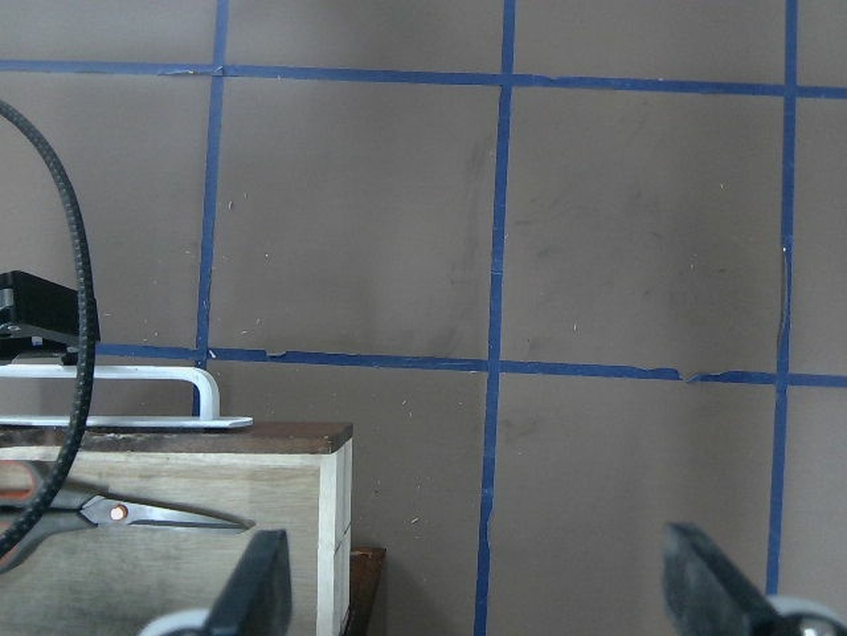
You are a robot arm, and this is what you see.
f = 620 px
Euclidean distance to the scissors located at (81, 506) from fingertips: 30.9 centimetres
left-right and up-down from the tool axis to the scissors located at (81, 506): left 22.2 centimetres / down 7.6 centimetres
